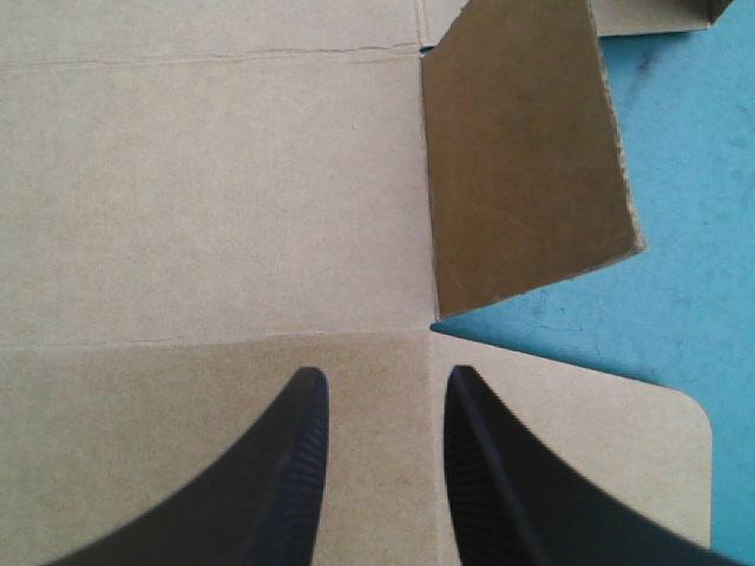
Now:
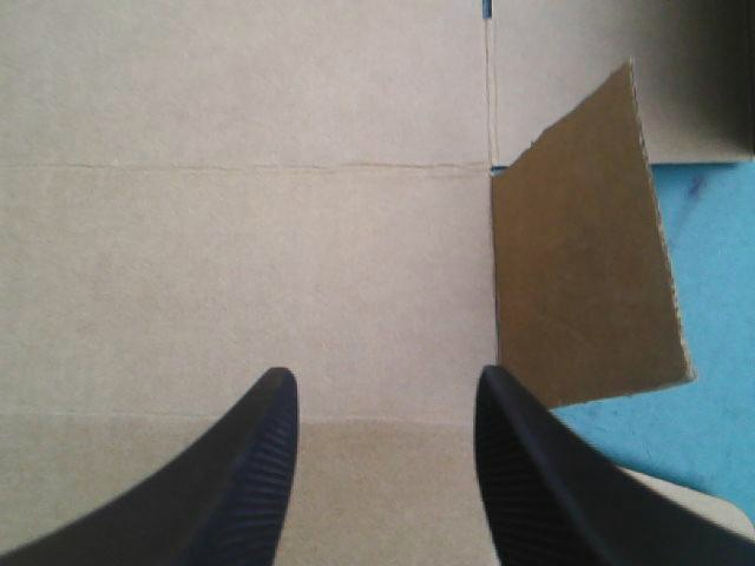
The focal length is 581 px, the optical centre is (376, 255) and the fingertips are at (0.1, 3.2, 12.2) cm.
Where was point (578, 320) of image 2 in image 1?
[515, 203]
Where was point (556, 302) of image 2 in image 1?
[491, 187]
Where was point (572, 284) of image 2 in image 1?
[508, 164]
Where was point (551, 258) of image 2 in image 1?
[485, 138]
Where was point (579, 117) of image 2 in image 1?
out of view
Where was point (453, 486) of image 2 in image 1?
[389, 397]
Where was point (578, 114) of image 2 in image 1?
out of view
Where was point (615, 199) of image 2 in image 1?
[554, 55]
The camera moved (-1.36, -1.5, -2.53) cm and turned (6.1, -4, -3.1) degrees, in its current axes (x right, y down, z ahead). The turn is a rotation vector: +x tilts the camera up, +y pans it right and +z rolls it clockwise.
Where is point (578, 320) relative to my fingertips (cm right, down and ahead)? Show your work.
In image 1: (515, 203)
Lens distortion: small
Corrected for the turn = (515, 203) rotated by (-6.1, 4, 3.1) degrees = (559, 273)
Shift in y = 273 - 320 = -47 px
Pixels from centre = 273 - 255 = 18 px
Depth = (focal length * move down - pixels from centre * move ahead) / shift = (581 * (-1.5) - 18 * (-2.53)) / (-47) = (-871.5 - (-45.54)) / (-47) = -825.96 / (-47) = 17.6 cm
Right of the camera = (x - centre x) * depth / focal length = (578 - 376) * 17.6 / 581 = 6.1 cm
Down from the camera = (y - centre y) * depth / focal length = (320 - 255) * 17.6 / 581 = 2.0 cm
Offset = (right, down, depth) - fingertips = (6.1, 2.0, 17.6) - (0.1, 3.2, 12.2) = (6.0, -1.2, 5.4) cm
Would closing now pinch that exact spot? no
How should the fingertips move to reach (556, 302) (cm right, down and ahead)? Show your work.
In image 1: (491, 187)
Lens distortion: small
Corrected for the turn = (491, 187) rotated by (-6.1, 4, 3.1) degrees = (535, 256)
Shift in y = 256 - 302 = -46 px
Pixels from centre = 256 - 255 = 1 px
Depth = (focal length * move down - pixels from centre * move ahead) / shift = (581 * (-1.5) - 1 * (-2.53)) / (-46) = (-871.5 - (-2.53)) / (-46) = -868.97 / (-46) = 18.9 cm
Right of the camera = (x - centre x) * depth / focal length = (556 - 376) * 18.9 / 581 = 5.9 cm
Down from the camera = (y - centre y) * depth / focal length = (302 - 255) * 18.9 / 581 = 1.5 cm
Offset = (right, down, depth) - fingertips = (5.9, 1.5, 18.9) - (0.1, 3.2, 12.2) = (5.8, -1.7, 6.7) cm
Would closing now pinch that exact spot? no
